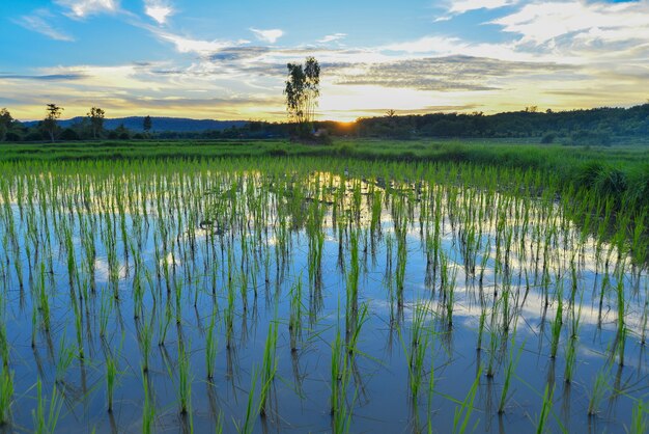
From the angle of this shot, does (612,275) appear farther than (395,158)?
No

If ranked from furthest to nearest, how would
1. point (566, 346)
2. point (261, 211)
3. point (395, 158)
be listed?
point (395, 158), point (261, 211), point (566, 346)

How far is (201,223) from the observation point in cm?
620

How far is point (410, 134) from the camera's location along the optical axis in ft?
126

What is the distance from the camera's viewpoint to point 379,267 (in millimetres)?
4438

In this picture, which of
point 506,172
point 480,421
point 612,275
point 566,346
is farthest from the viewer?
point 506,172

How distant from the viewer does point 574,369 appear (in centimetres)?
260

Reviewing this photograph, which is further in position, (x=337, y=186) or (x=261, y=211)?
(x=337, y=186)

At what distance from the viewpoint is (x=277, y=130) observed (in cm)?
4903

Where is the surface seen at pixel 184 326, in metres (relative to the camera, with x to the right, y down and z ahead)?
(-0.91, 0.71, 3.10)

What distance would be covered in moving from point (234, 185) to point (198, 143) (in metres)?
21.3

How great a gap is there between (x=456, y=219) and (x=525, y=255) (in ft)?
5.81

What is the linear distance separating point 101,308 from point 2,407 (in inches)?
50.2

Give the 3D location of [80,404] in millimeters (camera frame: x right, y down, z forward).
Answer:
(-1144, 877, 2232)

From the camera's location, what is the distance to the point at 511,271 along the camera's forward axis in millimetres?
4250

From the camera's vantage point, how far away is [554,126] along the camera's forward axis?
3675 centimetres

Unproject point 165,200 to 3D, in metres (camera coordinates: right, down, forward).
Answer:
(-2.66, -0.27, 7.96)

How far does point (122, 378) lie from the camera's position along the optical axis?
2.46 meters

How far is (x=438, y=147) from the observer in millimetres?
17484

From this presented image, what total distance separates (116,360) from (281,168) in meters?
9.60

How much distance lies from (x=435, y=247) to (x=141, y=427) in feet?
9.12

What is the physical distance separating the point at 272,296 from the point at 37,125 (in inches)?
1820

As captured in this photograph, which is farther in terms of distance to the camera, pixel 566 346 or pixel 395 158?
pixel 395 158
